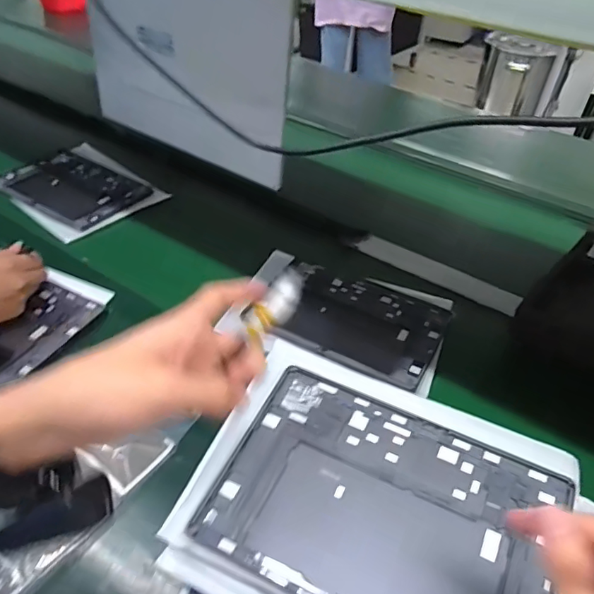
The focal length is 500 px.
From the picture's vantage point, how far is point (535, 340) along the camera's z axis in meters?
0.631

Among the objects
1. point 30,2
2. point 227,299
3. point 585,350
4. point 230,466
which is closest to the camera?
point 227,299

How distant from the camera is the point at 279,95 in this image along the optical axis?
71.3 cm

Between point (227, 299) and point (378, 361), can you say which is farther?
point (378, 361)

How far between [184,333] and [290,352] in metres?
0.202

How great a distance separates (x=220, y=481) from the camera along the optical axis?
1.271 ft

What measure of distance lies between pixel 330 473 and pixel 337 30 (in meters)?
2.642

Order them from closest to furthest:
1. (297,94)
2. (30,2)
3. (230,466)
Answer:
(230,466), (30,2), (297,94)

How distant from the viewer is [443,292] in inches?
29.10

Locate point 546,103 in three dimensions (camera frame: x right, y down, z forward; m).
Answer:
(1.266, -0.969, 2.509)

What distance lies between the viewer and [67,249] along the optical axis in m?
0.787

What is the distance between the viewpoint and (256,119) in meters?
0.736

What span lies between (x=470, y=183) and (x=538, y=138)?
1554 mm

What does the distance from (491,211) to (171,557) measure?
680mm

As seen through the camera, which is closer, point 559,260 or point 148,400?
point 148,400

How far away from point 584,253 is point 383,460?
55.6cm

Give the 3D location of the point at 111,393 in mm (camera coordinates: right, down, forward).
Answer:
(-93, 49, 252)

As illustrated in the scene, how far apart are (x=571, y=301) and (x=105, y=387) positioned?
1.985ft

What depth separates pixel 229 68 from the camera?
0.722 meters

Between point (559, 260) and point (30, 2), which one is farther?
point (30, 2)

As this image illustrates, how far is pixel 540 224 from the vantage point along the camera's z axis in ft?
2.613

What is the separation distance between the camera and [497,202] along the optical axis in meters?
0.812

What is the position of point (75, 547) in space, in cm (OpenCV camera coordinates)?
(-20.2, 23.1, 45.4)
